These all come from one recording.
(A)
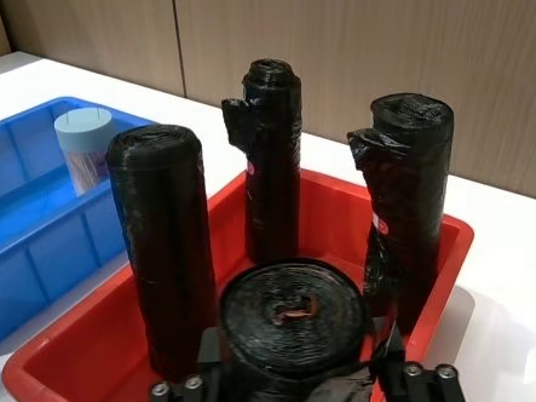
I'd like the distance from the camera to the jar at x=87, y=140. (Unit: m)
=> about 0.414 meters
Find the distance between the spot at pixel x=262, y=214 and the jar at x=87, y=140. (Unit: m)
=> about 0.174 meters
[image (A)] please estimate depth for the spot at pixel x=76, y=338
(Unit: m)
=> about 0.262 meters
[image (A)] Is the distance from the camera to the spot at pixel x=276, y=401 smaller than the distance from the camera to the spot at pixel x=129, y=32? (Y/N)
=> Y
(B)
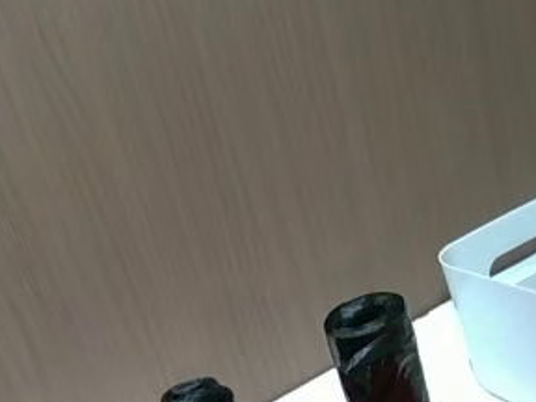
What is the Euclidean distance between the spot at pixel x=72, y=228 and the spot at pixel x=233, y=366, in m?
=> about 0.188 meters
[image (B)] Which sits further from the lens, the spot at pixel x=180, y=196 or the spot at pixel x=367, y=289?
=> the spot at pixel x=367, y=289
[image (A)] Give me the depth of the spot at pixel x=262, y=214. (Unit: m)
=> about 0.354 meters
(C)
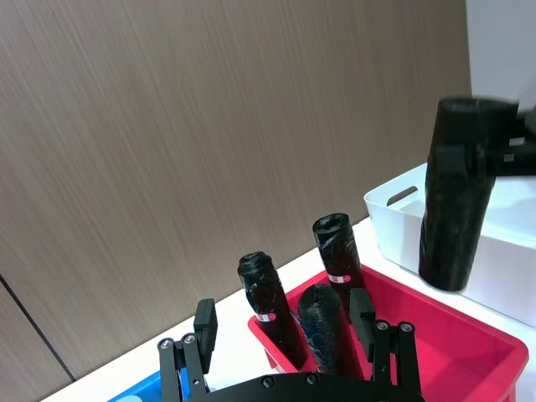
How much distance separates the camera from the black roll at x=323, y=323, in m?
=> about 0.264 meters
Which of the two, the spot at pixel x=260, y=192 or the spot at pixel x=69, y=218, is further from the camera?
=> the spot at pixel x=260, y=192
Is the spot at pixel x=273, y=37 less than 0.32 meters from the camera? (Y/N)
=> N
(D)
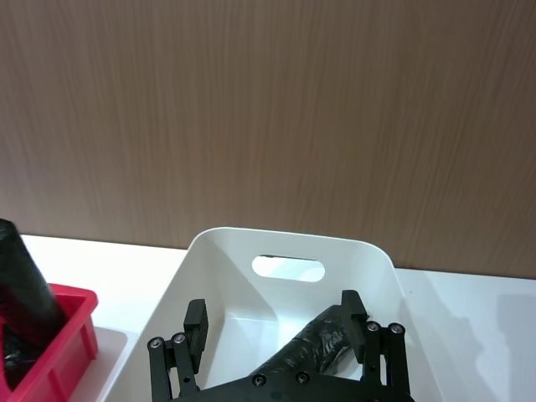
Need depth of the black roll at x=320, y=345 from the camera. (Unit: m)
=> about 0.312 meters
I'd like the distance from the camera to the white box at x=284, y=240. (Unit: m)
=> about 0.342 meters
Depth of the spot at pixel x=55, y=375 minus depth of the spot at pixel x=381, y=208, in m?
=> about -0.183 meters
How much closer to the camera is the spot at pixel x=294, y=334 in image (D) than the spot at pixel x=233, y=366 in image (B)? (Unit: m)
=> 0.253 meters
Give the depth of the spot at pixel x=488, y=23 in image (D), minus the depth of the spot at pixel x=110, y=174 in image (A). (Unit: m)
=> 0.109 meters
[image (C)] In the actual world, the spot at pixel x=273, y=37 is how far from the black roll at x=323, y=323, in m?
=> about 0.471 meters
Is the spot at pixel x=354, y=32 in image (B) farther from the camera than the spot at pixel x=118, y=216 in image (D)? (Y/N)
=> Y
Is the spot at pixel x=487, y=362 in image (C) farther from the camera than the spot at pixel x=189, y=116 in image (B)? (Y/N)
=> N
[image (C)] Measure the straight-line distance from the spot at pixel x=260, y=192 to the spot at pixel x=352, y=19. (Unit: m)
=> about 0.369 meters
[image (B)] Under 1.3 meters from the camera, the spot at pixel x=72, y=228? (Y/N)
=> Y
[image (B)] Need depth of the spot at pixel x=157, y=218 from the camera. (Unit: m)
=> about 0.570 meters
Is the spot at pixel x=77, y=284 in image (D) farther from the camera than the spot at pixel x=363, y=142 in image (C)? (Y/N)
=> N
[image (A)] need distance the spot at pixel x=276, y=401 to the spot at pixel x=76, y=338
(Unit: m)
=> about 0.180 meters
